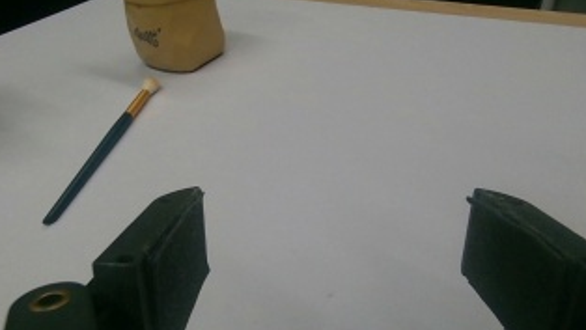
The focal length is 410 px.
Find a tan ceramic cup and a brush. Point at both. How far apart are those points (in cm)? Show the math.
Tan ceramic cup: at (176, 27), depth ≈ 33.0 cm
Brush: at (150, 86), depth ≈ 32.7 cm
Gap across the image ≈ 5.4 cm
Depth gap = 33.0 - 32.7 = 0.3 cm
Total distance = √(gap across the image² + depth gap²) = √(5.4² + 0.3²) = 5.4 cm
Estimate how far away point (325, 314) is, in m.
0.165
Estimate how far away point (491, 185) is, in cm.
21.0
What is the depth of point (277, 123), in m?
0.276
